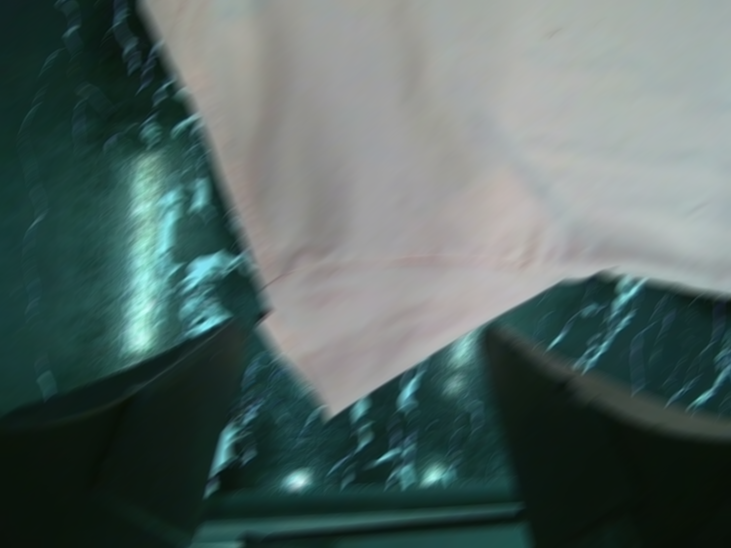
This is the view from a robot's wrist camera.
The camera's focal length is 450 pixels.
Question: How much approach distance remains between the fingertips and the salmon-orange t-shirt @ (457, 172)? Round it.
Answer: 14 cm

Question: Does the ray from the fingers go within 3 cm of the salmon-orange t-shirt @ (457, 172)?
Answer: Nope

